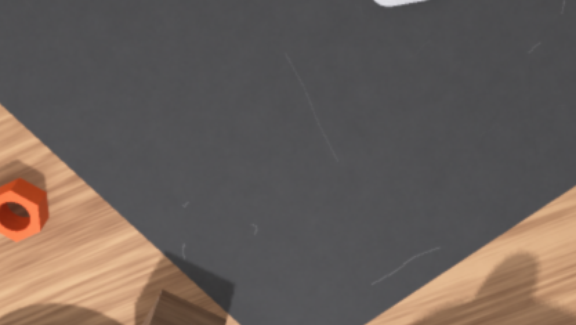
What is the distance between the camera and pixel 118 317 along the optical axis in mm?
370

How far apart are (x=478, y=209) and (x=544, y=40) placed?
0.068 m

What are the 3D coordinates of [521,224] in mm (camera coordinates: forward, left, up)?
(332, -87, -23)

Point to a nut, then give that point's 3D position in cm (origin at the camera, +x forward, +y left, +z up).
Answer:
[14,221], at (34.7, 10.4, -2.2)

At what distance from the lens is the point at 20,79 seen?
1.061ft

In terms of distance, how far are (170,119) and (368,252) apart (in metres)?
0.090

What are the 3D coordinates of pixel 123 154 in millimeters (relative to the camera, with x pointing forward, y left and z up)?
(334, 60, 3)

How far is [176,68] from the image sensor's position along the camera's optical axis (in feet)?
1.036

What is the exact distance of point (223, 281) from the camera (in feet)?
1.168

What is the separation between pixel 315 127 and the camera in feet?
1.054

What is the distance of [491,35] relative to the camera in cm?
29.9

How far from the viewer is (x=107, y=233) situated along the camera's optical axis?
351mm

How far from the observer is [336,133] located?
1.054 ft
